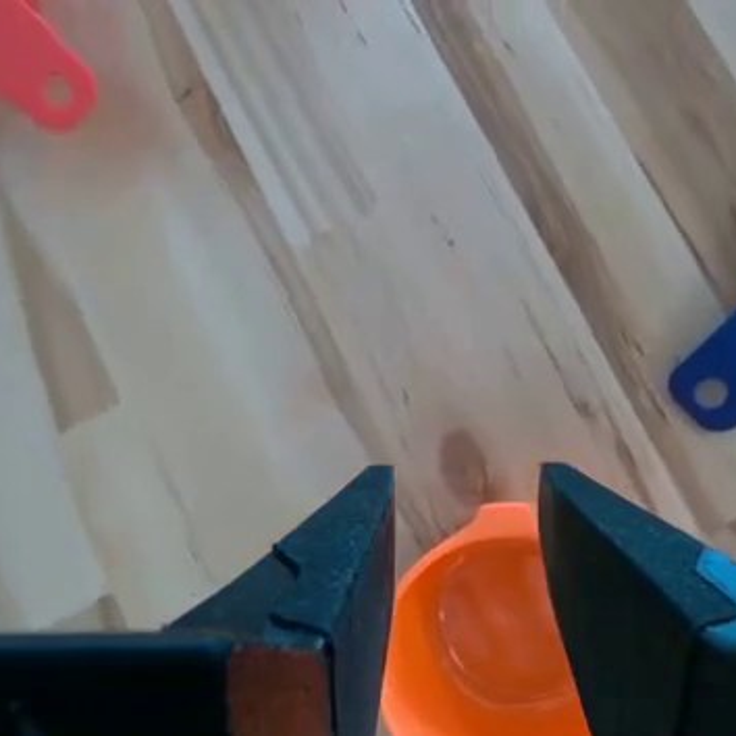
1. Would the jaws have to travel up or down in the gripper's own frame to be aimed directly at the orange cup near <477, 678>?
down
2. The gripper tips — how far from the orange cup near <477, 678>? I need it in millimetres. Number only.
170
